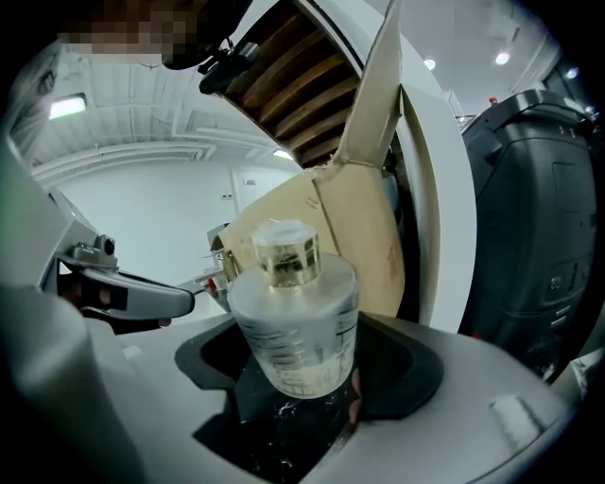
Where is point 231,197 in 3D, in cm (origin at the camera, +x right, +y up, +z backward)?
(-139.1, 84.8, -255.2)

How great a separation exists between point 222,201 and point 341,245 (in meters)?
2.829

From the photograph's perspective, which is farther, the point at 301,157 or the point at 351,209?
the point at 301,157

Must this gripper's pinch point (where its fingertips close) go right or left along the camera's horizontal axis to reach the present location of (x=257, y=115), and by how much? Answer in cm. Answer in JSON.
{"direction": "left", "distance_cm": 56.3}

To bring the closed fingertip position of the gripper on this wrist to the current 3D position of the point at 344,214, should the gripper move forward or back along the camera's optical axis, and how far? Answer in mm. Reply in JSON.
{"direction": "forward", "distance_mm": 78}

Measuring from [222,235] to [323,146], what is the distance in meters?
1.940

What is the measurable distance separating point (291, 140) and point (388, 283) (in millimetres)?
2175

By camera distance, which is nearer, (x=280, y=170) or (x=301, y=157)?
(x=301, y=157)

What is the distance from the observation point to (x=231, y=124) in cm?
174.5

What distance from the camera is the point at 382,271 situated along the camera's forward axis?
0.246 metres

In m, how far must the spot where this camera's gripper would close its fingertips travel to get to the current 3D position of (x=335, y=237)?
0.106

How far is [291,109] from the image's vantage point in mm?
1347

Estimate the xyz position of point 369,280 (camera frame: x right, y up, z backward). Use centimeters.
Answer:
(10.9, -6.5, -21.6)

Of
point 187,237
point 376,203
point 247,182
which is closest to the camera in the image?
point 376,203

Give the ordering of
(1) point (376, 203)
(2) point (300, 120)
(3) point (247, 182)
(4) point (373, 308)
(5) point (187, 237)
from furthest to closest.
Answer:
(3) point (247, 182)
(5) point (187, 237)
(2) point (300, 120)
(1) point (376, 203)
(4) point (373, 308)

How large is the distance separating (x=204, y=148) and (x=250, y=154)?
3.445 feet

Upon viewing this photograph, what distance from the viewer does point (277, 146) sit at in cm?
267.1

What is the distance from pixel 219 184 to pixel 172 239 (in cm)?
129.0

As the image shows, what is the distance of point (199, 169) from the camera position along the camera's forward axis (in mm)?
2088

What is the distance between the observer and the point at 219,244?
0.610 meters

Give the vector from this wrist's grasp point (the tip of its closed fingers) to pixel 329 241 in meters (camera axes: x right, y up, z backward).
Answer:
(0.042, 0.052, -0.078)

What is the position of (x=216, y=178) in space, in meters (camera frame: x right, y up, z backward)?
(-1.624, 1.172, -2.319)

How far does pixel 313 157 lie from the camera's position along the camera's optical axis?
194.5cm

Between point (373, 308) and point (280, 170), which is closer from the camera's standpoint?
point (373, 308)

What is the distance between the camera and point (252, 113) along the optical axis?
4.509ft

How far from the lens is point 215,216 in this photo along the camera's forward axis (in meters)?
2.325

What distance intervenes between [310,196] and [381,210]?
0.192 m
